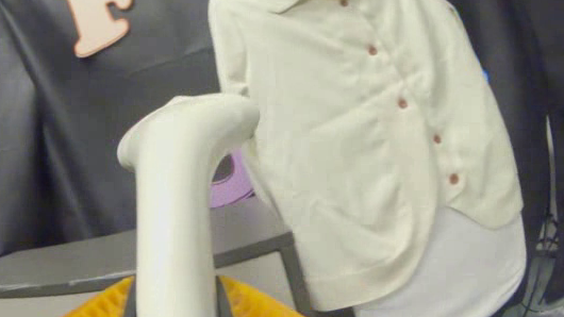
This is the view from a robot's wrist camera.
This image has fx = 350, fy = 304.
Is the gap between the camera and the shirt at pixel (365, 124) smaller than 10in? Nope
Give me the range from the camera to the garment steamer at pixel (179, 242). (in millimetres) 130mm
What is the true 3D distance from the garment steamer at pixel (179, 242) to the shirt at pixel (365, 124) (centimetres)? 40.9cm
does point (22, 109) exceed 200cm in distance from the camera Nope
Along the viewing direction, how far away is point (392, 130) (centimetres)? 49.7cm
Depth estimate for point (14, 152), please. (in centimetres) 61.6cm
